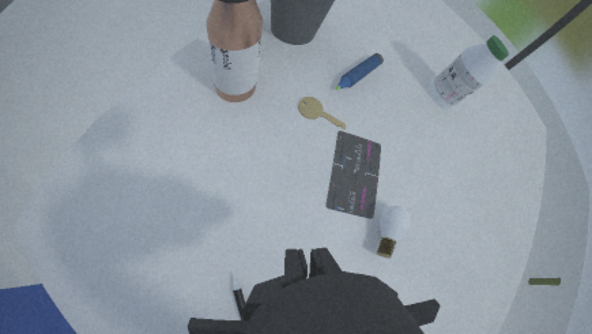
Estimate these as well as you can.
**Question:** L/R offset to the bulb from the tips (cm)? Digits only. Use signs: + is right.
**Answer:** +9.7

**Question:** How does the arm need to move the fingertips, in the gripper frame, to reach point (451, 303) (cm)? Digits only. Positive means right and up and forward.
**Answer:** (+20.7, -12.6, +7.4)

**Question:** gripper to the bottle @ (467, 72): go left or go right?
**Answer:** right

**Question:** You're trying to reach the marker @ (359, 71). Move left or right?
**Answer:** right

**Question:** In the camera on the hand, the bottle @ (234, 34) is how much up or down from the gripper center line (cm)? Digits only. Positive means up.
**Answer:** +14.1

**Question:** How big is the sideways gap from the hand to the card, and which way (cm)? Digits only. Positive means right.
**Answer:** +7.0

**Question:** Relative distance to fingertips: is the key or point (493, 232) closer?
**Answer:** key

